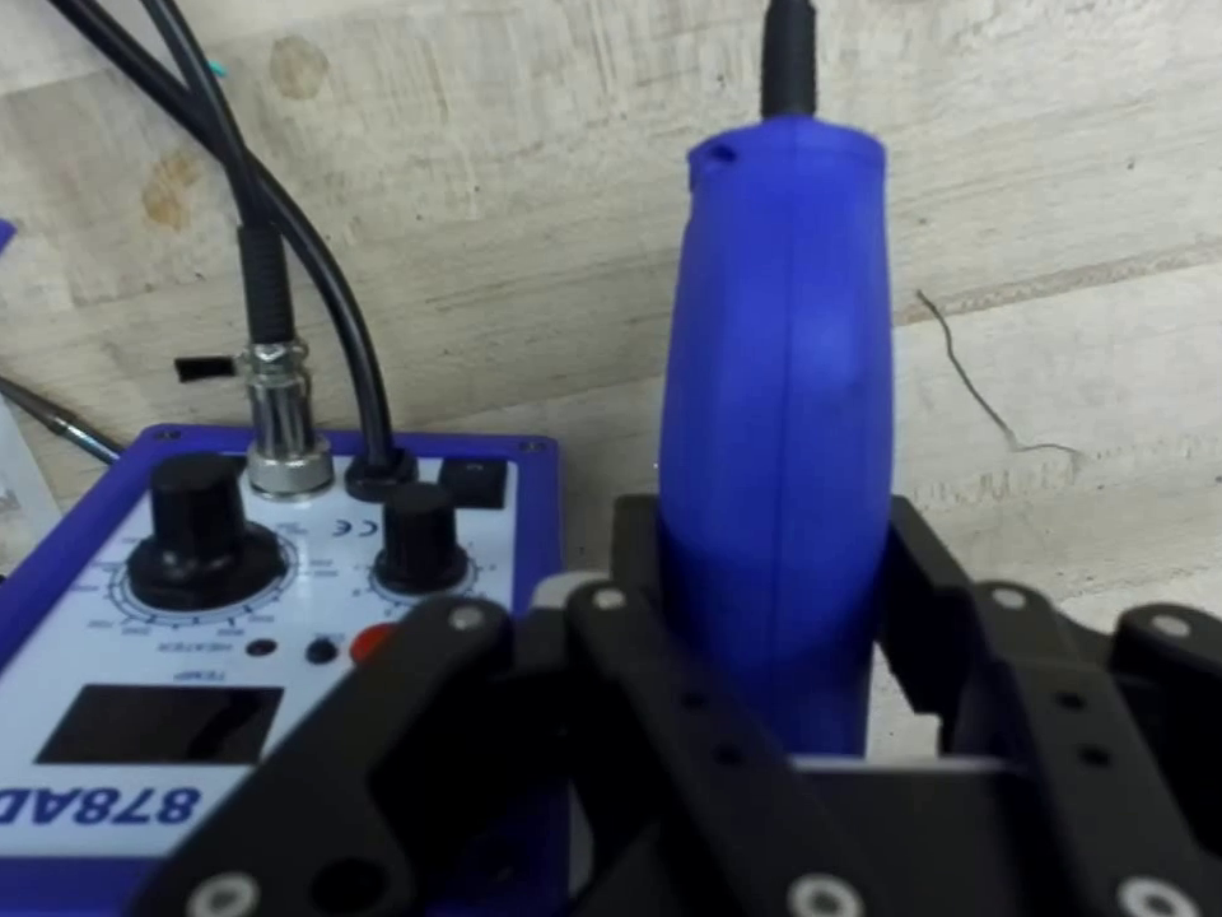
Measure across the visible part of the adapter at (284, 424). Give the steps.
Physical span ≈ 3.3 cm
Edges: (275, 344), (293, 497)
Span in pixels = √((293 - 275)² + (497 - 344)²) = 154 px
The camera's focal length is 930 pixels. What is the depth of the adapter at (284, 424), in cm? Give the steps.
Depth = focal length × physical span / span in pixels = 930 × 3.3 / 154 = 19.9 cm
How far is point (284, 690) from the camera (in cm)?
15.0
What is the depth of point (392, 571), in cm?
17.3
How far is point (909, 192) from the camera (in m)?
0.213
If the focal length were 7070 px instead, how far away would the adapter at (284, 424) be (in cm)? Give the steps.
Depth = focal length × physical span / span in pixels = 7070 × 3.3 / 154 = 151.5 cm
